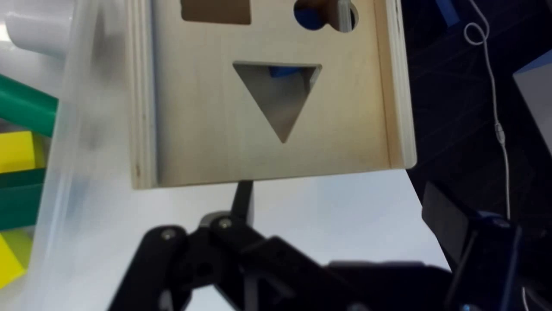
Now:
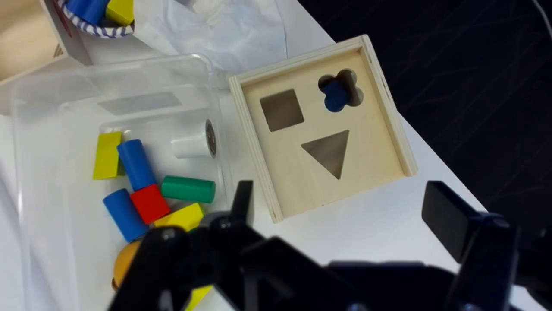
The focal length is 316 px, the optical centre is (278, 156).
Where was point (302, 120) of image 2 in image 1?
[246, 21]
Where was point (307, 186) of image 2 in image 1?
[223, 138]
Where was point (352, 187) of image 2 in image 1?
[302, 162]
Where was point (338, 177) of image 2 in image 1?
[283, 138]
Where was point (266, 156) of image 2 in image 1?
[160, 60]
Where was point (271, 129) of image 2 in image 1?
[184, 16]
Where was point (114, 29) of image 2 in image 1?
out of view
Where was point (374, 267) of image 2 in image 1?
on the gripper
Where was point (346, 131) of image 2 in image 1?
[317, 67]
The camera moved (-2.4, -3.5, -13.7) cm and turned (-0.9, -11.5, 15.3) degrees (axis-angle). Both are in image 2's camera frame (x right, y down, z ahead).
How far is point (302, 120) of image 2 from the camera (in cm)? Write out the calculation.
In image 1: (246, 21)
Lens distortion: small
Corrected for the turn = (246, 21) rotated by (0.9, 11.5, -15.3) degrees = (274, 22)
Disparity in y = 22 - 120 = -98 px
Pixels from centre = 22 - 156 = -134 px
Depth = (focal length × move down - pixels from centre × move ahead) / disparity = (316 × (-3.5) - (-134) × (-13.7)) / (-98) = (-1106 - 1835.8) / (-98) = -2941.8 / (-98) = 30.0 cm
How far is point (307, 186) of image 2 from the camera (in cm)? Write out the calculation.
In image 1: (223, 138)
Lens distortion: small
Corrected for the turn = (223, 138) rotated by (0.9, 11.5, -15.3) degrees = (283, 140)
Disparity in y = 140 - 186 = -46 px
Pixels from centre = 140 - 156 = -16 px
Depth = (focal length × move down - pixels from centre × move ahead) / disparity = (316 × (-3.5) - (-16) × (-13.7)) / (-46) = (-1106 - 219.2) / (-46) = -1325.2 / (-46) = 28.8 cm
